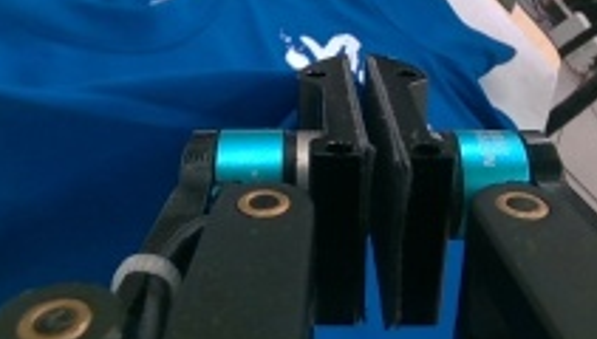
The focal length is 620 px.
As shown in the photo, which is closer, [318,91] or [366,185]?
[366,185]

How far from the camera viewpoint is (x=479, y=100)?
0.368m

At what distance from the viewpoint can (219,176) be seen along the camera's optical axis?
90mm

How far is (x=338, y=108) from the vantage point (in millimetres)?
101

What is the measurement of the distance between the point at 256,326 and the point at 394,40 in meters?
0.310

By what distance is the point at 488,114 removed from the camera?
367mm

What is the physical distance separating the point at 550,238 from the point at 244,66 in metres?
0.203

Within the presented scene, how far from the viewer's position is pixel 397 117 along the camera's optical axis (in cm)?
9.8

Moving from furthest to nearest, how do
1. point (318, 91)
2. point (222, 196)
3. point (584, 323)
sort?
point (318, 91), point (222, 196), point (584, 323)

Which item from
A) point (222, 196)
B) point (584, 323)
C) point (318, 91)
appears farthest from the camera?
point (318, 91)

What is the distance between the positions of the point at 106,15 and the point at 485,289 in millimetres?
183

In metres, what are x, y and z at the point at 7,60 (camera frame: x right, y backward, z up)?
(-0.090, -0.188, 0.034)

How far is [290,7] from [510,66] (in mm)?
210

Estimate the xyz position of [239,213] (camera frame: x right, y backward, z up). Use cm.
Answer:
(-0.7, -7.4, -0.5)

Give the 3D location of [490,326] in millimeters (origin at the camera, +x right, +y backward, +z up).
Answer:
(23, -76, -19)

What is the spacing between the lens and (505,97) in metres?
0.407

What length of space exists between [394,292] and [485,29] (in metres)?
0.389

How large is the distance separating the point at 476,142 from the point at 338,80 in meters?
0.033

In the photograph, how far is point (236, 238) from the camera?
6.9 centimetres

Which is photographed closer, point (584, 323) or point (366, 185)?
point (584, 323)

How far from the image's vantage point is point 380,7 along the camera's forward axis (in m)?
0.351

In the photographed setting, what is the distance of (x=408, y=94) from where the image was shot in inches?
4.26

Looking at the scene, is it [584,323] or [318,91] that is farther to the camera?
[318,91]
